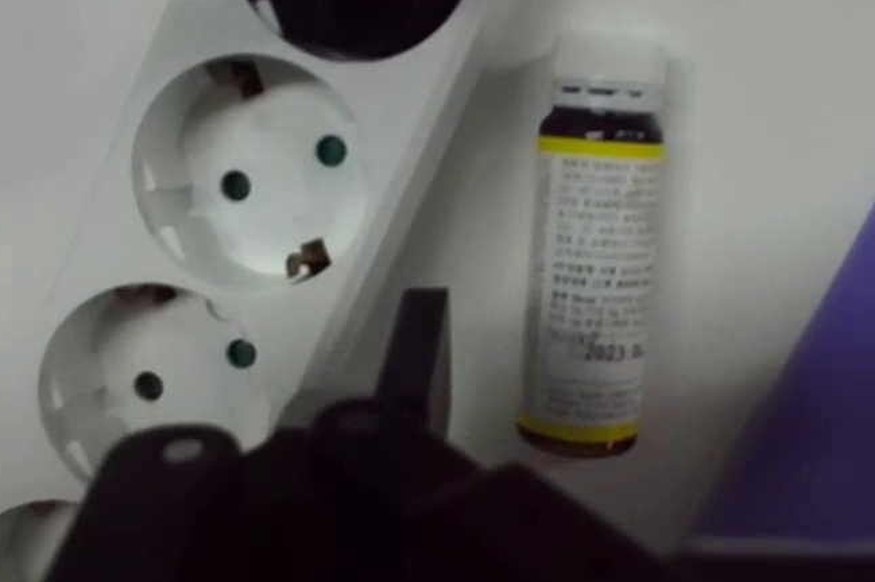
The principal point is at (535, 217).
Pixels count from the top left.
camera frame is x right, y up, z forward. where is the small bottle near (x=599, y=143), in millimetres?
(11, 13, 177)
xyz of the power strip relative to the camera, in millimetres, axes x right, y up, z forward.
(-46, 13, 179)
